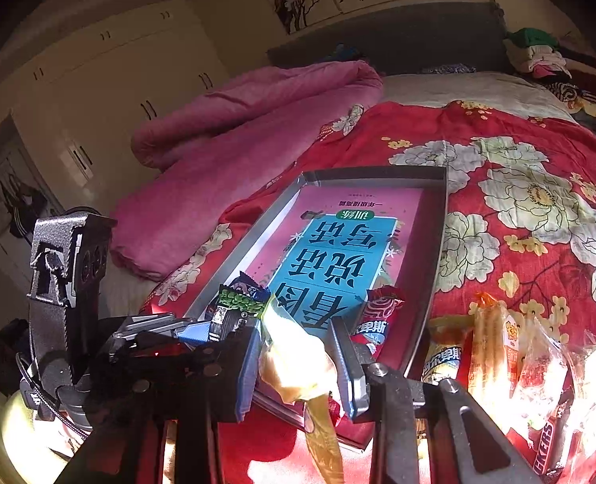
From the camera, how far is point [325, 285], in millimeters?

235 millimeters

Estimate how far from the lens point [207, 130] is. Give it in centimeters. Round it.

72 centimeters

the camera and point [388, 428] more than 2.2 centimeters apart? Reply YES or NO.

YES

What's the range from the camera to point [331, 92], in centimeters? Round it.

73 centimeters

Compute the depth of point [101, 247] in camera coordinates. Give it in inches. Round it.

5 inches

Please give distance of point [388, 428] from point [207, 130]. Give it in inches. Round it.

34 inches

